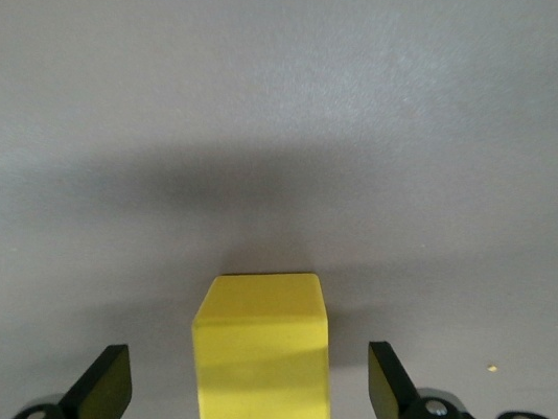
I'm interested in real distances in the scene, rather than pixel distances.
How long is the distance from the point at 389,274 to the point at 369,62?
0.095m

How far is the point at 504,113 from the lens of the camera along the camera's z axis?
172mm

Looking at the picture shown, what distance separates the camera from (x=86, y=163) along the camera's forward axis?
18.0cm

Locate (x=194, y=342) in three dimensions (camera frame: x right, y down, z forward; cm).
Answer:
(-3.1, 4.9, 15.0)

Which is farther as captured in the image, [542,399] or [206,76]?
[542,399]

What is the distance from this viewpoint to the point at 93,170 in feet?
0.594

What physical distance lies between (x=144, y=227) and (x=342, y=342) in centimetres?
10.8

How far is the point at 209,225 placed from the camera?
0.185 m

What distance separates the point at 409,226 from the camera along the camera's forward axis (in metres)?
0.182

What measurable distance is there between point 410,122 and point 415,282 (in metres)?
0.073

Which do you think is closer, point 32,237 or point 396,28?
point 396,28

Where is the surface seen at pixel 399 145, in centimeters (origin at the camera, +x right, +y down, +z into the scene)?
(5.3, -2.8, 17.6)

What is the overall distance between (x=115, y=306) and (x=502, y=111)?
0.644 ft

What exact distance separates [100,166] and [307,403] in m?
0.133

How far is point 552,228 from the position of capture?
181 millimetres

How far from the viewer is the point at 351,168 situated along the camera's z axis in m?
0.178

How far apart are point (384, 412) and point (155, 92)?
0.152 m

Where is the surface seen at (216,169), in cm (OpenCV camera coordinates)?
(-2.8, -1.8, 18.0)

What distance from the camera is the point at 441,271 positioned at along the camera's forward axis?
186 millimetres

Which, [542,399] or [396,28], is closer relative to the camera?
[396,28]

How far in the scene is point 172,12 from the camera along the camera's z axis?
16.8 cm
